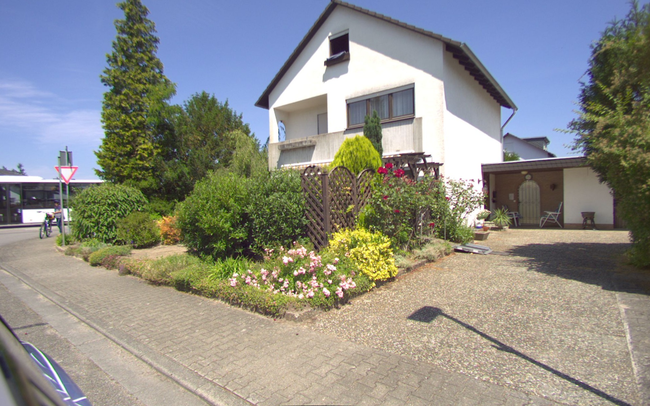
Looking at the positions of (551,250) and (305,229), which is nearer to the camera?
(305,229)

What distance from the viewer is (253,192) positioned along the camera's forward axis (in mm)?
6677

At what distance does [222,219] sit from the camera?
682cm

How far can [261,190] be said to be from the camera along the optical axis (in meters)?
6.56

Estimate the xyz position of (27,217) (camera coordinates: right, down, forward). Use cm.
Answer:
(-1890, 98, 2183)

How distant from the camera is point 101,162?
1607 centimetres

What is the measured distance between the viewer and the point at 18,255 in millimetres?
10249

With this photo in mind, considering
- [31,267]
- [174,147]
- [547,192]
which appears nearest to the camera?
[31,267]

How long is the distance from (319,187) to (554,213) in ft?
40.4

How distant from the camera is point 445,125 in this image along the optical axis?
35.1ft

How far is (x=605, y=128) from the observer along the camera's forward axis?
6021 mm

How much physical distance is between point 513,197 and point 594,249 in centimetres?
806

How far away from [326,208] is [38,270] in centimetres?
707

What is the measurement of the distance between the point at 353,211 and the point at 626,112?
199 inches

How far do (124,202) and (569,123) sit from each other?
12.0 m

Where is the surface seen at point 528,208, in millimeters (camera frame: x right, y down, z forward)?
(9726, 310, 15779)

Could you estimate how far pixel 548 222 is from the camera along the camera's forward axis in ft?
49.5

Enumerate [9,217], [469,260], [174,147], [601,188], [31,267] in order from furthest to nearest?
[9,217] → [174,147] → [601,188] → [31,267] → [469,260]

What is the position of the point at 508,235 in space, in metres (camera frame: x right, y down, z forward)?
(6.70, 1.16, 12.02)

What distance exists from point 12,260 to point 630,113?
570 inches

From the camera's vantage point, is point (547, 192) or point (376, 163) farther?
point (547, 192)

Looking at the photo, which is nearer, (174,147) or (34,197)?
(174,147)

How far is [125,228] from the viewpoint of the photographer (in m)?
9.59
